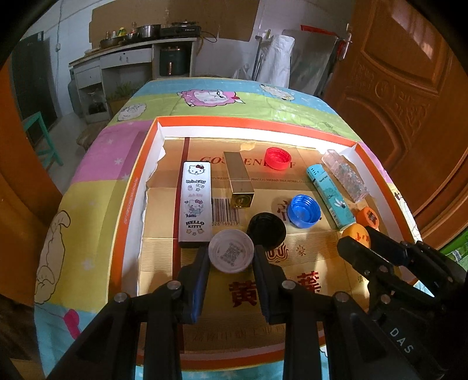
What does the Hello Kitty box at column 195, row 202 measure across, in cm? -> It measures about 2.4 cm.
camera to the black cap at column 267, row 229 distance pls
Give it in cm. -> Maybe 13.4 cm.
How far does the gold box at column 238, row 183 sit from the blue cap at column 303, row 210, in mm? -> Close to 64 mm.
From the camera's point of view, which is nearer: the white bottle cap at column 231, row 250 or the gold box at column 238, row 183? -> The white bottle cap, I think.
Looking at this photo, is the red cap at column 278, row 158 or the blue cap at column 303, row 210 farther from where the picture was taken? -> The red cap, by depth.
